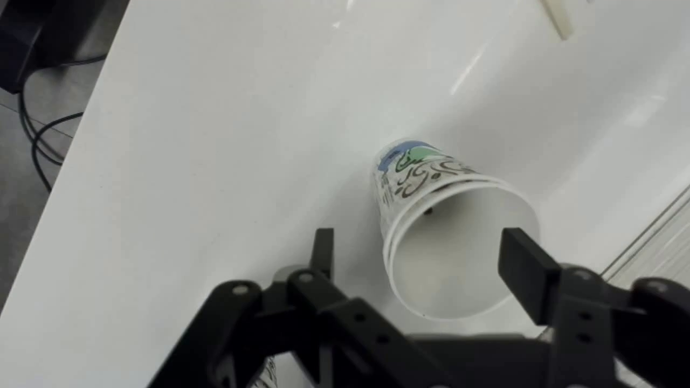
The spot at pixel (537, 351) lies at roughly four inches from the camera.
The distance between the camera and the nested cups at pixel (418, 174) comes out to nine inches.
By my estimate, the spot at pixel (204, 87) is eleven inches from the camera.
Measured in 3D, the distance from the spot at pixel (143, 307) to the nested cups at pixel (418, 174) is eleven inches.
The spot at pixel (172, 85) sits eleven inches from the camera.
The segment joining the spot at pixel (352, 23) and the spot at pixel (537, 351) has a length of ten inches.
